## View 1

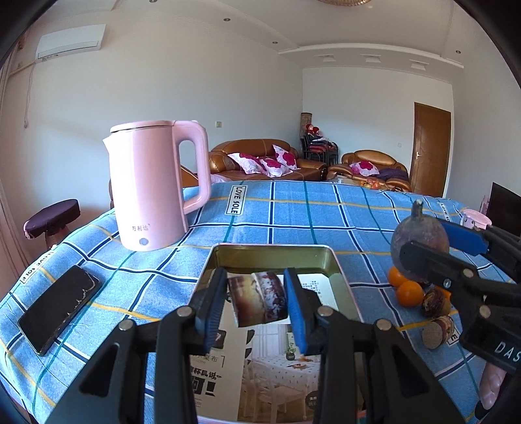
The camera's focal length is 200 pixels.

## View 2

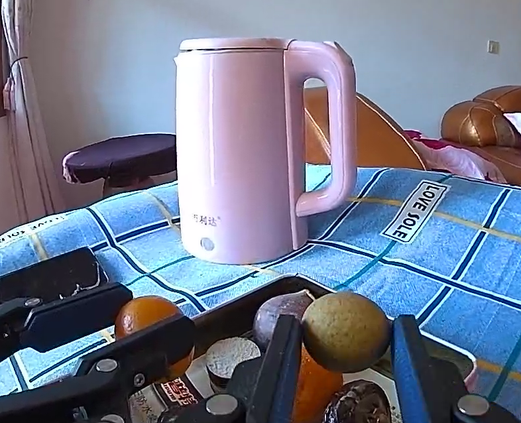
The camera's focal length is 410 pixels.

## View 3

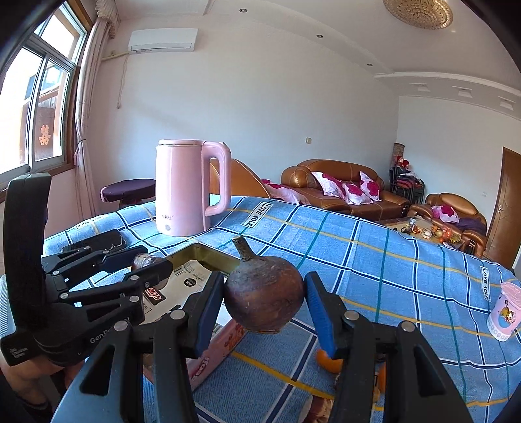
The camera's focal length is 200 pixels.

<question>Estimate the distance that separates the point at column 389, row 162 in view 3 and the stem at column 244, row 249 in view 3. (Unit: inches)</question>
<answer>181.1</answer>
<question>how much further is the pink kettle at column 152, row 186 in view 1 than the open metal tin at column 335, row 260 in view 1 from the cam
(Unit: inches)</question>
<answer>2.8</answer>
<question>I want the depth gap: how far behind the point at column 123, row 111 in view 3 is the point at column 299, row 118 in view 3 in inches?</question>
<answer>36.0</answer>
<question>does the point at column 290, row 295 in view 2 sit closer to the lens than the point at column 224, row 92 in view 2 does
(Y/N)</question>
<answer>Y</answer>
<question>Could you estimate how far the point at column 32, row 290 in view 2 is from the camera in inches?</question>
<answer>13.4</answer>
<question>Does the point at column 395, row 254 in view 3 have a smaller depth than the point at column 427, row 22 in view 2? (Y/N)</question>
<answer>Y</answer>
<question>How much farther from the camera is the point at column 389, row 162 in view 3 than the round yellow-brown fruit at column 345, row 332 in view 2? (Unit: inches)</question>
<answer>135.1</answer>
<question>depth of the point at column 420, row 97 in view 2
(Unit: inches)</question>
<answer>91.4</answer>
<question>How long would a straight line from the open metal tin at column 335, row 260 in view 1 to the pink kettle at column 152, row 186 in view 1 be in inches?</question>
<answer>11.1</answer>
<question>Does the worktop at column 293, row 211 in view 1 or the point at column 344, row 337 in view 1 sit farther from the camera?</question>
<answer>worktop at column 293, row 211 in view 1</answer>
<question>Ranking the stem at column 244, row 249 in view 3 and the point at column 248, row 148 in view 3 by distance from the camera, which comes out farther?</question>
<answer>point at column 248, row 148 in view 3</answer>
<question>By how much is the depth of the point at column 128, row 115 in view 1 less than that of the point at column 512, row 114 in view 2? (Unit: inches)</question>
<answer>16.6</answer>
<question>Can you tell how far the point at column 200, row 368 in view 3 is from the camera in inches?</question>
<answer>5.4</answer>
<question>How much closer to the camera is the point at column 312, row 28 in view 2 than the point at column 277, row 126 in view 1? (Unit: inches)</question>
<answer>53.6</answer>
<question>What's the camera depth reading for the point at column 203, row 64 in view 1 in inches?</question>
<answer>78.9</answer>
